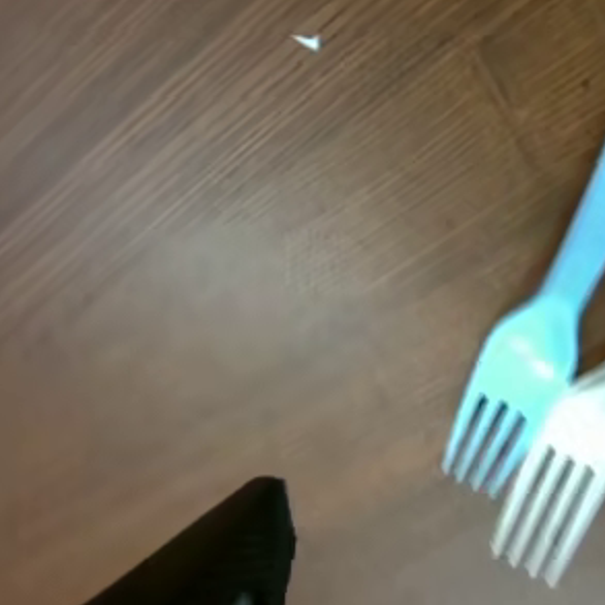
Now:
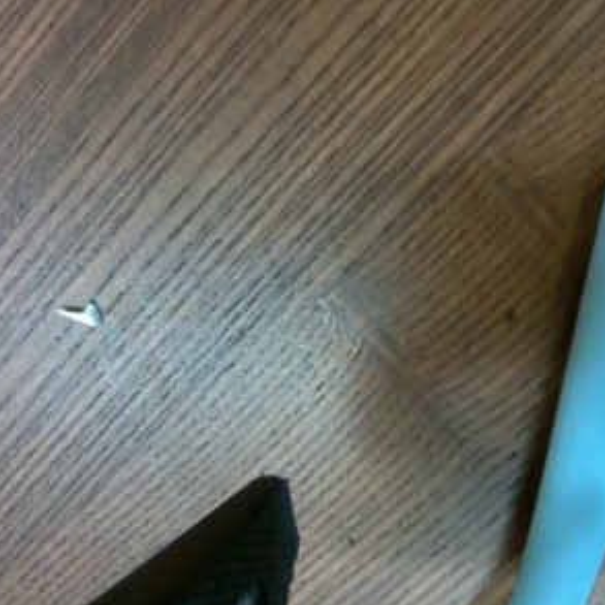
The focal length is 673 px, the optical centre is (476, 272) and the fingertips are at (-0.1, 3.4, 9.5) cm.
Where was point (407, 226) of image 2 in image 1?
[529, 14]
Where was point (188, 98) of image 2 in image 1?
out of view
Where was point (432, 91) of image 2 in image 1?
out of view
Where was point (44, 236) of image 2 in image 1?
out of view
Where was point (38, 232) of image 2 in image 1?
out of view
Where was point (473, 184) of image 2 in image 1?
out of view
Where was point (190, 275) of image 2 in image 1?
[384, 26]
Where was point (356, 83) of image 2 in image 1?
out of view
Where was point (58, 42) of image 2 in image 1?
out of view
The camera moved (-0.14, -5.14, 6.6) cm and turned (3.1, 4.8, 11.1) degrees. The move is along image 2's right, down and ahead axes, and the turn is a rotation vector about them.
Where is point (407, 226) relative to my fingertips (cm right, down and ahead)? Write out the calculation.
Match in image 1: (529, 14)
Lens distortion: small
Without the rotation = (529, 14) rotated by (-3.1, -4.8, -11.1) degrees = (426, 55)
Shift in y = 55 − 226 = -171 px
Pixels from centre = 55 − 272 = -217 px
Depth = (focal length × move down − pixels from centre × move ahead) / shift = (673 × (-5.14) − (-217) × 6.6) / (-171) = (-3459.22 − (-1432.2)) / (-171) = -2027.02 / (-171) = 11.9 cm
Right of the camera = (x − centre x) × depth / focal length = (407 − 476) × 11.9 / 673 = -1.2 cm
Down from the camera = (y − centre y) × depth / focal length = (226 − 272) × 11.9 / 673 = -0.8 cm
From the fingertips = (right, down, depth) − fingertips = (-1.2, -0.8, 11.9) − (-0.1, 3.4, 9.5) = (-1.1, -4.2, 2.4) cm
Between the fingers? no
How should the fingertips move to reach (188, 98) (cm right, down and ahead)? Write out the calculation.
Match in image 1: out of view, so can't triangulate
Depth ≈ 11.6 cm
Right of the camera = (x − centre x) × depth / focal length = (188 − 476) × 11.6 / 673 = -5.0 cm
Down from the camera = (y − centre y) × depth / focal length = (98 − 272) × 11.6 / 673 = -3.0 cm
From the fingertips = (right, down, depth) − fingertips = (-5.0, -3.0, 11.6) − (-0.1, 3.4, 9.5) = (-4.9, -6.4, 2.1) cm
Between the fingers? no
